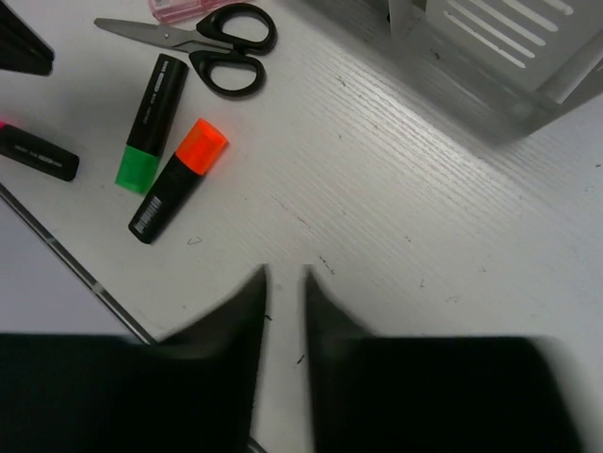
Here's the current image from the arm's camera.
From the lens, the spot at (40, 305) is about 33.0 cm away.
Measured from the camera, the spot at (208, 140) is 26.4 cm away.
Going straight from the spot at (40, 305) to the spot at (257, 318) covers 32.3 cm.
